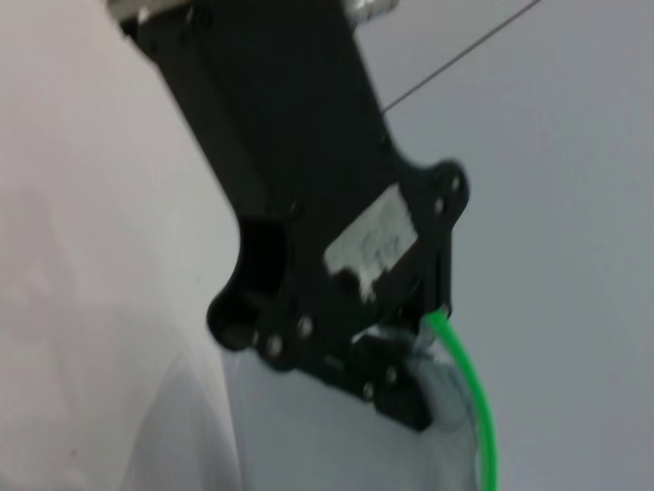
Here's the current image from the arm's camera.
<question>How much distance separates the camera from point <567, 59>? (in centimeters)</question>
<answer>approx. 41.4 cm</answer>
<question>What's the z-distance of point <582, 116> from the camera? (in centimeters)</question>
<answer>approx. 40.0 cm</answer>
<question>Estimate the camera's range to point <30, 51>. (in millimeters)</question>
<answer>approx. 349 mm</answer>
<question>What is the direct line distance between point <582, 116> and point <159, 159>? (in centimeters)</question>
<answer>approx. 27.2 cm</answer>
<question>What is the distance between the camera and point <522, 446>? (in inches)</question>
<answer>approx. 14.8 in</answer>
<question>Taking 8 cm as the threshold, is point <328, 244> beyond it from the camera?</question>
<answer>yes</answer>
